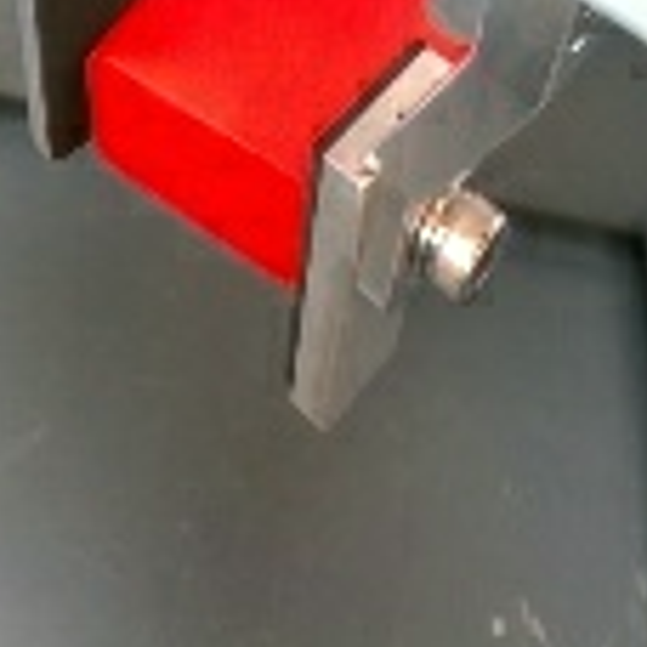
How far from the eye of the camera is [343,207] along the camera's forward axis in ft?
0.356

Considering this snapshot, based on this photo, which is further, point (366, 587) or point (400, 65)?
point (366, 587)

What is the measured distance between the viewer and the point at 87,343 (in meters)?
0.248

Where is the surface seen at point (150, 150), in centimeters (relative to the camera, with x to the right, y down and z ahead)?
(-2.8, -2.1, 14.3)

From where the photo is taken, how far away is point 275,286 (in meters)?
0.272

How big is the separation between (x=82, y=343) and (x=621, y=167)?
0.170 metres

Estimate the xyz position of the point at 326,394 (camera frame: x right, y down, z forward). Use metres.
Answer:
(0.000, 0.008, 0.127)

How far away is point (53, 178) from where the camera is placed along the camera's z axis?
0.275m

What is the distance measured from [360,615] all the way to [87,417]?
82mm

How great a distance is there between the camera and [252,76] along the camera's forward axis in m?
0.140

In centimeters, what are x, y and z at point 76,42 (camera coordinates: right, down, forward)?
(-4.0, -3.4, 14.0)

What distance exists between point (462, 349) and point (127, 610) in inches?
4.63

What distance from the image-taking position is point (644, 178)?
0.971 feet

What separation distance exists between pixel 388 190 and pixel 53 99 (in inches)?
2.45

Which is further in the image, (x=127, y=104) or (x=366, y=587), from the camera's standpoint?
(x=366, y=587)

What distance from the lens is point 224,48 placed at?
0.468ft

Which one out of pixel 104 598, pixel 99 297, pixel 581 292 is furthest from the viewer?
pixel 581 292

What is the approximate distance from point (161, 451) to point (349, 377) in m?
0.120

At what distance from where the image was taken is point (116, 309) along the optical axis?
0.838ft

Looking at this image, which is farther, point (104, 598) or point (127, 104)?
point (104, 598)

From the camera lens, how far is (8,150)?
0.277 meters

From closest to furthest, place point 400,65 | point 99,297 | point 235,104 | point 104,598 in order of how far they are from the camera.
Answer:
point 400,65
point 235,104
point 104,598
point 99,297

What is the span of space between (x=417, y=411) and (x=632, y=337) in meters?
0.074
